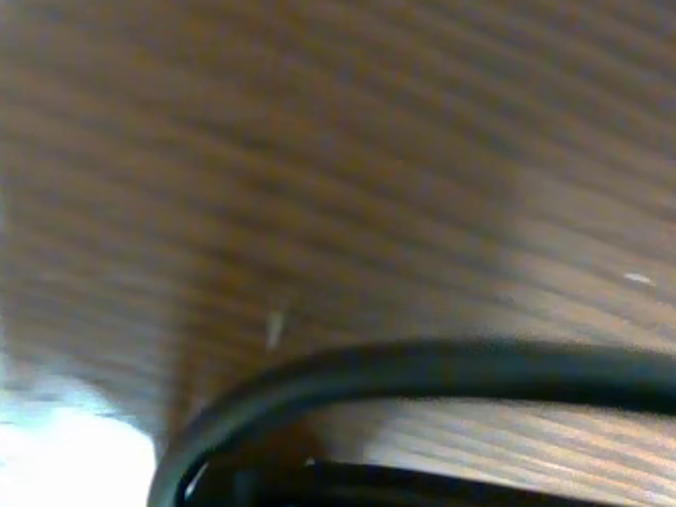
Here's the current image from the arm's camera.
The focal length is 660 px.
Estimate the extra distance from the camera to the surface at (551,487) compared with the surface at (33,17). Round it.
4 cm

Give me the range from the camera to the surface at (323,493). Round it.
8 cm

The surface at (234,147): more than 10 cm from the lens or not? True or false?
false

